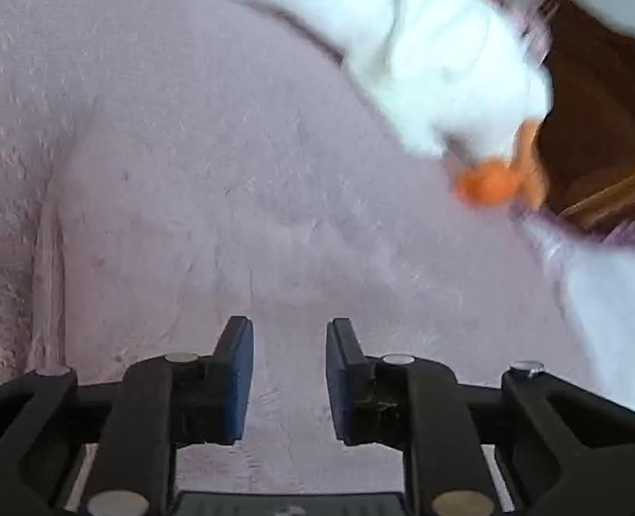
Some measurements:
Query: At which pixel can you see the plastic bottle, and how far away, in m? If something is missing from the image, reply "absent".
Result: absent
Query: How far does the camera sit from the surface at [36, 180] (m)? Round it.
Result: Around 0.27m.
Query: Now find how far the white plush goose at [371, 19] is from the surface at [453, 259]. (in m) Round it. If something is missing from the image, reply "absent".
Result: Around 0.41m.
